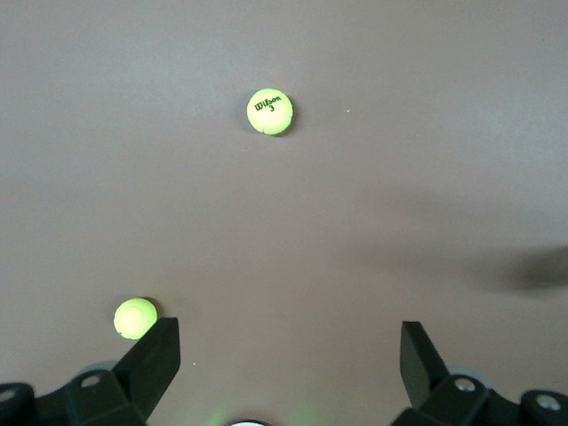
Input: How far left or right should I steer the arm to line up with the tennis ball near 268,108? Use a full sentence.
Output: Taken left-right from the claw, the tennis ball near 268,108 is located 5.7 cm to the left.
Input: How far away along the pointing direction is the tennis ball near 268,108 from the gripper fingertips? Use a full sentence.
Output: Depth-wise, along the approach, the tennis ball near 268,108 lies in front of the fingers by 40.7 cm.
